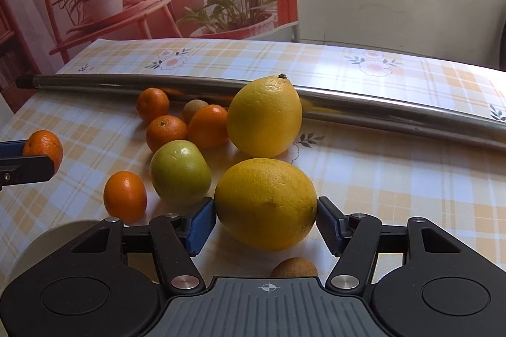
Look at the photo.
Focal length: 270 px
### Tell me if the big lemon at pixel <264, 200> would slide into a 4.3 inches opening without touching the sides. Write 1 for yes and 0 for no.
1

